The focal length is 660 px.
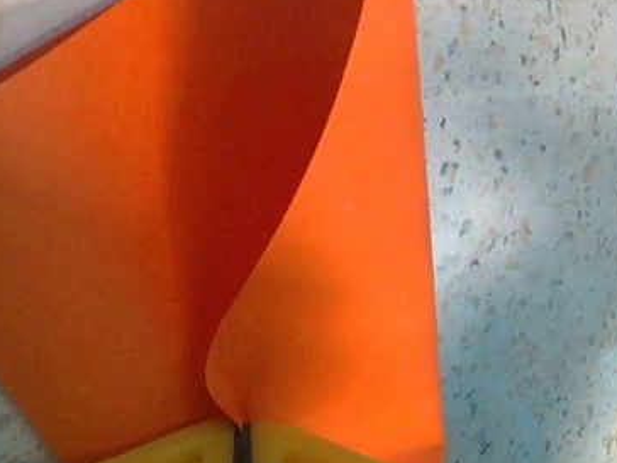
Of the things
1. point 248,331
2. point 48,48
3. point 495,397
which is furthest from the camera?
point 495,397

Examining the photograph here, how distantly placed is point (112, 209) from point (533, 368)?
109 millimetres

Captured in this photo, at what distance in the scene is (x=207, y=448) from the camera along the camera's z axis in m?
0.079

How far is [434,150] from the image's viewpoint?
0.113 meters

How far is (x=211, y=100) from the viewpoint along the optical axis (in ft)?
0.255

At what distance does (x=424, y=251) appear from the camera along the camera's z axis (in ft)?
0.355

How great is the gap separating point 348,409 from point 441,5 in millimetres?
65

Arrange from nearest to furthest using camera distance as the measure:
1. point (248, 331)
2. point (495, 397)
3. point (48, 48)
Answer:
point (48, 48), point (248, 331), point (495, 397)

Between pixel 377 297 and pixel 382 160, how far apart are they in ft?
0.068

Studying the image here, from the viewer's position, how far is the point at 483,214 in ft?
0.415

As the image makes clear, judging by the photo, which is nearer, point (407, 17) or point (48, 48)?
point (48, 48)

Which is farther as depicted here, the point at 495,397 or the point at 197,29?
the point at 495,397

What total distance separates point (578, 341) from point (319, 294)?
9.2 centimetres

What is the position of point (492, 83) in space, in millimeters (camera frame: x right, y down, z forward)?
(32, -26, 120)

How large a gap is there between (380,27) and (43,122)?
0.165ft

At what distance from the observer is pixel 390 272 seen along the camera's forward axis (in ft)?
0.338

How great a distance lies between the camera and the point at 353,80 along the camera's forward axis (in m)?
0.092

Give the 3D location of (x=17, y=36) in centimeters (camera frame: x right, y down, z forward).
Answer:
(-3.0, -2.0, 6.5)

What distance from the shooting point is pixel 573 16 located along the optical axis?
134 mm

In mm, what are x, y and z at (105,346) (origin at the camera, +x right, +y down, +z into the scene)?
(-24, 14, 76)

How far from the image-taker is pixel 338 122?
9.0 cm

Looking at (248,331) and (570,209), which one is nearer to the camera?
(248,331)
